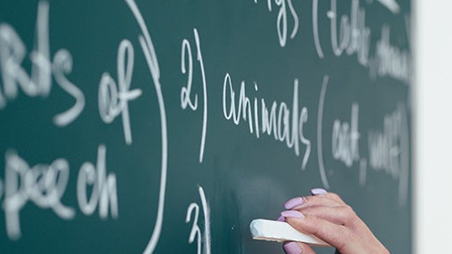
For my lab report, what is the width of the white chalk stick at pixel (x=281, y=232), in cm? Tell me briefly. Looks like 1.5 centimeters.
